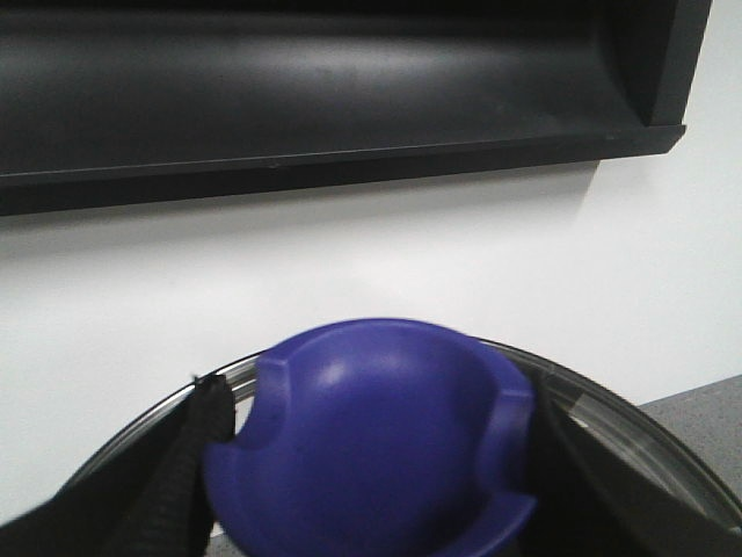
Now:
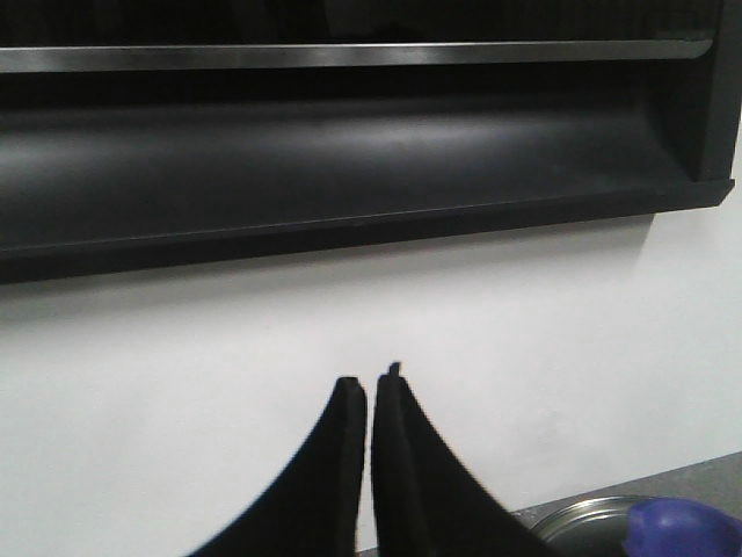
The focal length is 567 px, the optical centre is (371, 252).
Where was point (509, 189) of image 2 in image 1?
[450, 129]
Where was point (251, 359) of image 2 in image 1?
[158, 314]
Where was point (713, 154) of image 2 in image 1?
[667, 97]
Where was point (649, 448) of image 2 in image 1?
hidden
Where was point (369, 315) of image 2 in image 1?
[294, 265]
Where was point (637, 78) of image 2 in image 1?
[593, 7]
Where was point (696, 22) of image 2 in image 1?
out of view
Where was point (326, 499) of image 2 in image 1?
on the gripper
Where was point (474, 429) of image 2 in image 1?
hidden
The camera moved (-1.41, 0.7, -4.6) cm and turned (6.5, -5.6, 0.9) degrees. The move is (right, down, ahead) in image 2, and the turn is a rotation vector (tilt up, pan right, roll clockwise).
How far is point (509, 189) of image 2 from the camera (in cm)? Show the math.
Match in image 1: (450, 129)
Lens distortion: small
Corrected for the turn = (450, 129) rotated by (-6.5, 5.6, -0.9) degrees = (504, 192)
Parallax in x = 504 - 509 = -5 px, too small to triangulate
Depth ≈ 43.7 cm
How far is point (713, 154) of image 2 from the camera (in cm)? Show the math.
Match in image 1: (667, 97)
Lens distortion: small
Corrected for the turn = (667, 97) rotated by (-6.5, 5.6, -0.9) degrees = (731, 152)
Parallax in x = 731 - 713 = 18 px
Pixels from centre = 731 - 371 = 360 px
Depth = (focal length · move right - pixels from centre · move ahead) / parallax = (567 · (-1.41) - 360 · (-4.6)) / 18 = (-799.47 - (-1656)) / 18 = 856.53 / 18 = 47.6 cm
